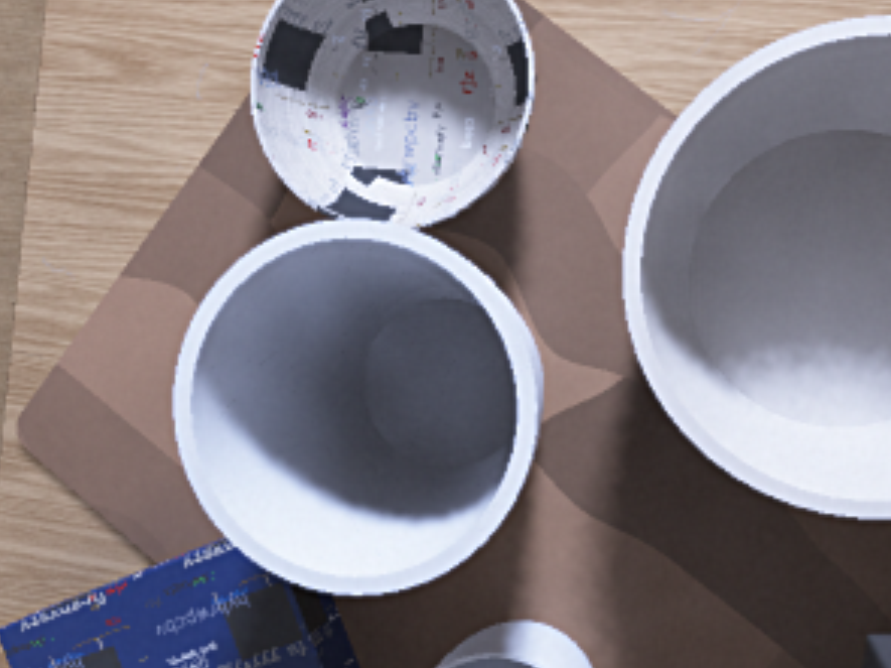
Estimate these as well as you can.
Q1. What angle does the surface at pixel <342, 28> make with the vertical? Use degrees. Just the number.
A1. 36

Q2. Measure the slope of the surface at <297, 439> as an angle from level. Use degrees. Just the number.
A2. 84

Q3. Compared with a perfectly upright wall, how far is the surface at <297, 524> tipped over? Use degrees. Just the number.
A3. 5

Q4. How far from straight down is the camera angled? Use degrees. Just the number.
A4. 11

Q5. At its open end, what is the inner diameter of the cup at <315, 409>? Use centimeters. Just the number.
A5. 8.6

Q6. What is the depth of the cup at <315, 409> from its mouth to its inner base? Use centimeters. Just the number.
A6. 12.3

